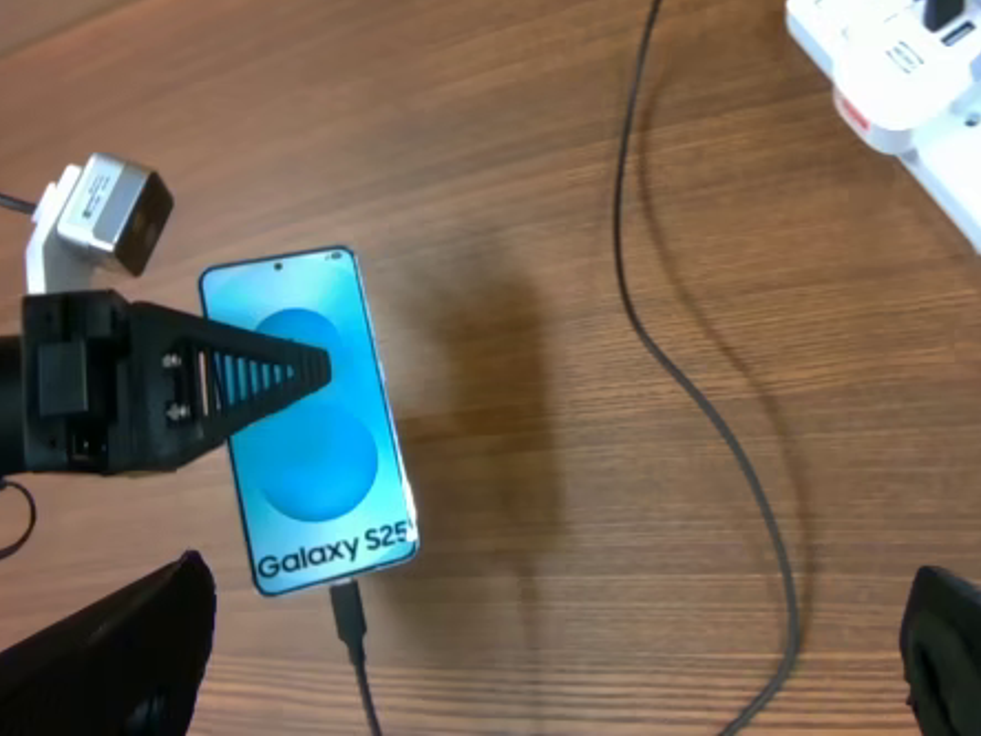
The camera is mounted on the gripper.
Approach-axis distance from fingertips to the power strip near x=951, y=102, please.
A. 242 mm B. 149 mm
A
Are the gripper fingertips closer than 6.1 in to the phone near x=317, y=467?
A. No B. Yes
A
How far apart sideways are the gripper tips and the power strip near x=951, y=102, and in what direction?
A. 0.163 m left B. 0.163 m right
B
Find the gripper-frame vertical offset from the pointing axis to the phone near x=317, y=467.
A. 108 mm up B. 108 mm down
B
